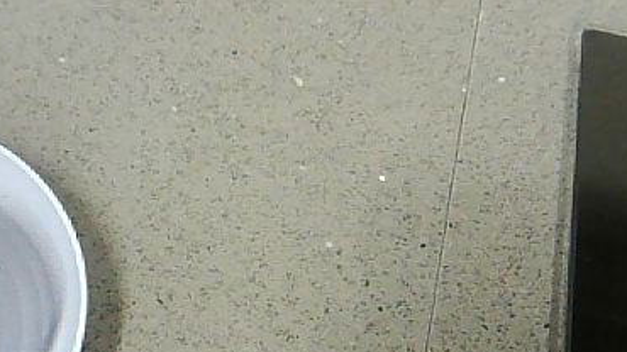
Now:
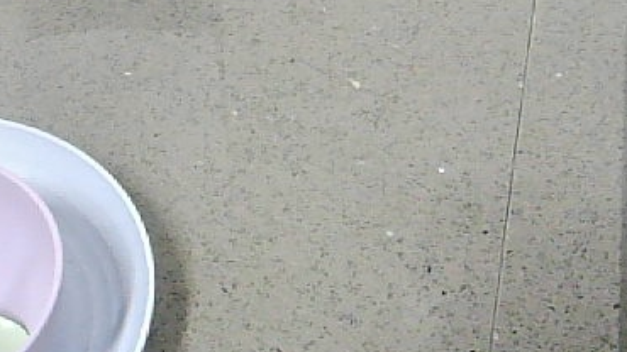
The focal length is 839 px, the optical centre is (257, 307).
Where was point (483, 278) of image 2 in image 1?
[419, 294]
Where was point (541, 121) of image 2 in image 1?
[482, 128]
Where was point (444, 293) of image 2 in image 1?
[381, 309]
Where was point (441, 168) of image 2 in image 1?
[382, 176]
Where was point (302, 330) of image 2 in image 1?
[238, 346]
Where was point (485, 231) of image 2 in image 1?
[423, 244]
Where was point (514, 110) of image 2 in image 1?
[455, 116]
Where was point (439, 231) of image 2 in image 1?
[378, 243]
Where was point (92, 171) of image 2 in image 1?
[23, 173]
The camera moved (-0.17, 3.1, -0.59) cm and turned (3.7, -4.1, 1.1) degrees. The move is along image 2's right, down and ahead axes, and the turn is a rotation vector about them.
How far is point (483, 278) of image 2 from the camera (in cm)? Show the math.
Match in image 1: (419, 294)
Lens distortion: small
Without the rotation = (419, 294) rotated by (-3.7, 4.1, -1.1) degrees = (483, 345)
Shift in y = 345 − 278 = 67 px
Pixels from centre = 345 − 307 = 38 px
Depth = (focal length × move down − pixels from centre × move ahead) / shift = (839 × 3.1 − 38 × (-0.59)) / 67 = (2600.9 − (-22.42)) / 67 = 2623.32 / 67 = 39.2 cm
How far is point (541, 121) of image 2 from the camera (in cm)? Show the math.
Match in image 1: (482, 128)
Lens distortion: small
Without the rotation = (482, 128) rotated by (-3.7, 4.1, -1.1) degrees = (542, 176)
Shift in y = 176 − 121 = 55 px
Pixels from centre = 176 − 307 = -131 px
Depth = (focal length × move down − pixels from centre × move ahead) / shift = (839 × 3.1 − (-131) × (-0.59)) / 55 = (2600.9 − 77.29) / 55 = 2523.61 / 55 = 45.9 cm
